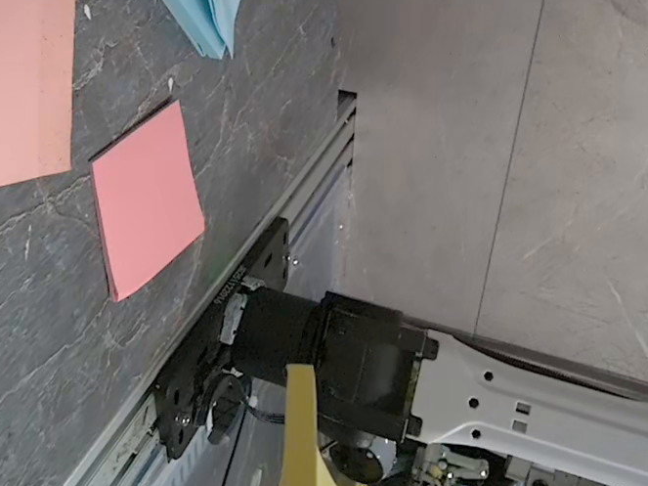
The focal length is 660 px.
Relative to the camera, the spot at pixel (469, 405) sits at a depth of 41 centimetres.
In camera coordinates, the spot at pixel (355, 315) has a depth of 43 centimetres.
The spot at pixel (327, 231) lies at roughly 71 centimetres from the camera.
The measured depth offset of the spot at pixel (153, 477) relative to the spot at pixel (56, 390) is 12 centimetres.
